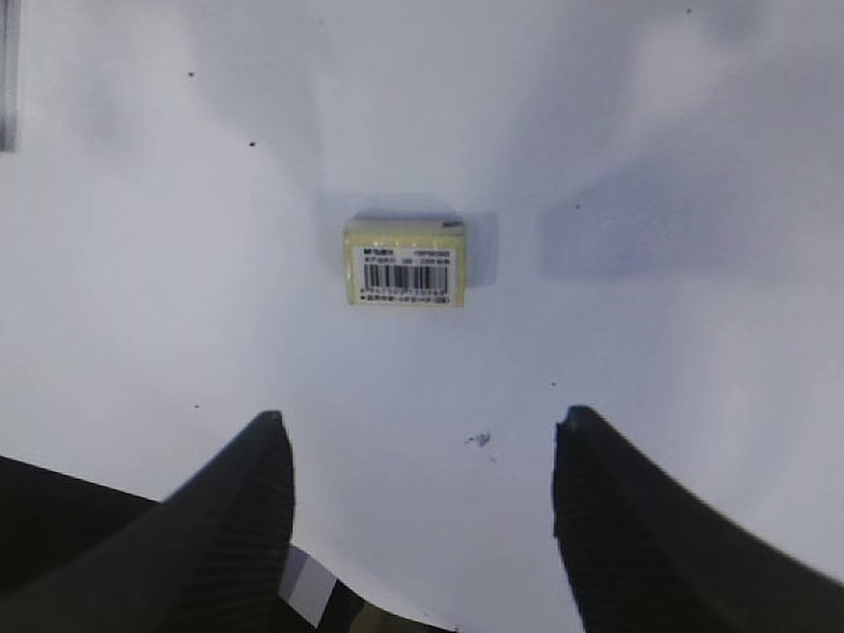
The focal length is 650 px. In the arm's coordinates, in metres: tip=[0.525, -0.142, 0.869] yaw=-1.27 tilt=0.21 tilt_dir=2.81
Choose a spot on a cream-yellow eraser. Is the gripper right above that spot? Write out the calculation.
Cream-yellow eraser: pixel (402, 263)
Going straight down, the gripper lands at: (442, 264)
Offset right in the image ≈ -0.011 m
Offset up in the image ≈ -0.001 m
Image right, in the arm's axes = (cos(yaw), sin(yaw)) = (cos(-1.27), sin(-1.27)) = (0.296, -0.955)
Image up, in the arm's axes = (-sin(yaw), cos(yaw)) = (0.955, 0.296)
Move = offset right * image right + offset up * image up = -0.011 * (0.296, -0.955) + (-0.001) * (0.955, 0.296) = (-0.004, 0.010) m
Goal = tip + move = (0.525, -0.142) + (-0.004, 0.010) = (0.521, -0.132) m
Length of the move = sqrt((-0.004)^2 + 0.010^2) = 0.011 m
Lined up (within 0.02 m)? 0.011 < 0.02, so yes
